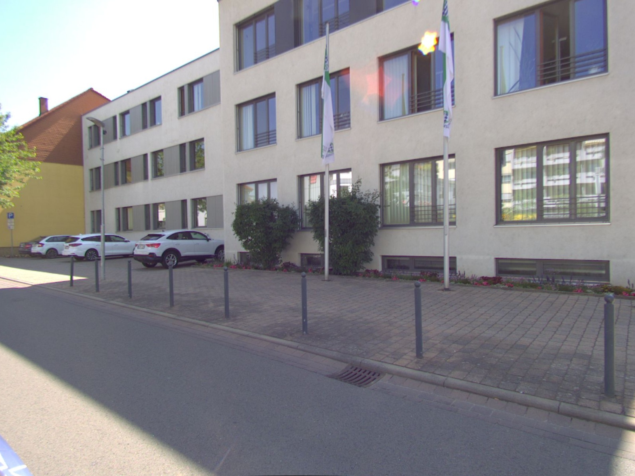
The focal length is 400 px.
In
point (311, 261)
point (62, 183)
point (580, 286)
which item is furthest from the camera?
point (62, 183)

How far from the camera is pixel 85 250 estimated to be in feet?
69.2

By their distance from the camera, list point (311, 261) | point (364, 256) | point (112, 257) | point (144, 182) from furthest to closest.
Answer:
1. point (144, 182)
2. point (112, 257)
3. point (311, 261)
4. point (364, 256)

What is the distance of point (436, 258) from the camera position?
11504mm

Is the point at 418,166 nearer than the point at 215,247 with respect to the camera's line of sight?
Yes

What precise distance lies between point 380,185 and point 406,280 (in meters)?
3.38

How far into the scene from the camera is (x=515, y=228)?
401 inches

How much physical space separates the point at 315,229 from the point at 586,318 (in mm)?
7126

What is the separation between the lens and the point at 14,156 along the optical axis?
22856 mm

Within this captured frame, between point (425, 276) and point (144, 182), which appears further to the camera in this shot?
point (144, 182)

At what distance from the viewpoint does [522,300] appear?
7808 mm

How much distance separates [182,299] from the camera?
8.86m

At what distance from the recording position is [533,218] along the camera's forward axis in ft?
33.9

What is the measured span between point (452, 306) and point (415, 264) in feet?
15.0

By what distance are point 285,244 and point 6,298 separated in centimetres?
802

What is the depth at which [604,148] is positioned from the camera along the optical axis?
9456 mm

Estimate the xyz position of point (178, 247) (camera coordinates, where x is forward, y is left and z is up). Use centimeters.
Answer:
(1628, 579, -38)

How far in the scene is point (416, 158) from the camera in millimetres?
11669

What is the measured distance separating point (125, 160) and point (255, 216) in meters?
18.9

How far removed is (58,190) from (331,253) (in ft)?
92.2

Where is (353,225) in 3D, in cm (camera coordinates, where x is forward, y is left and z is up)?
(1144, -101, 37)

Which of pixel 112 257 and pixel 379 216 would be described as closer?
pixel 379 216

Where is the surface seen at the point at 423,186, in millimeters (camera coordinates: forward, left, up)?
(12097, -3196, 1515)
